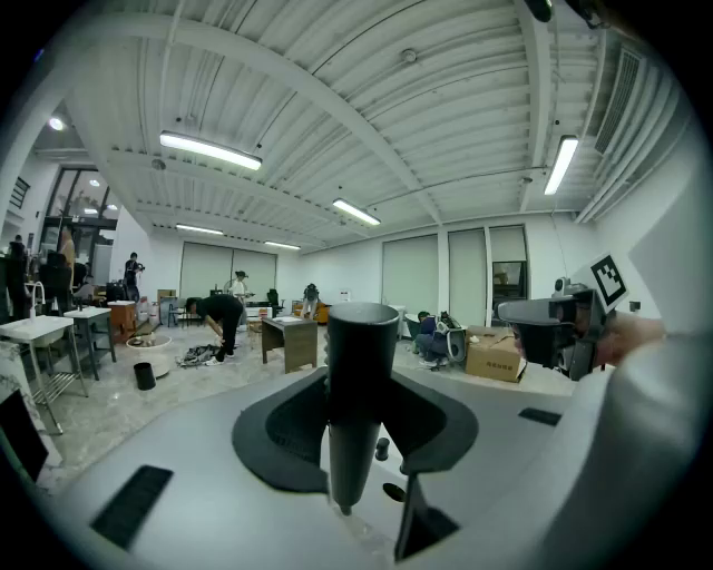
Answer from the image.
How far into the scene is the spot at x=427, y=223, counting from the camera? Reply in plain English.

Its depth is about 344cm.

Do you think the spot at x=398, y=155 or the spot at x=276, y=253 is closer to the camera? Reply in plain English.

The spot at x=398, y=155 is closer to the camera.

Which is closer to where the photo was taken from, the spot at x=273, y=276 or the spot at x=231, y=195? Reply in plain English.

The spot at x=231, y=195 is closer to the camera.

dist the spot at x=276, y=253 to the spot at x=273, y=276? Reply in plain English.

Just about 81cm.

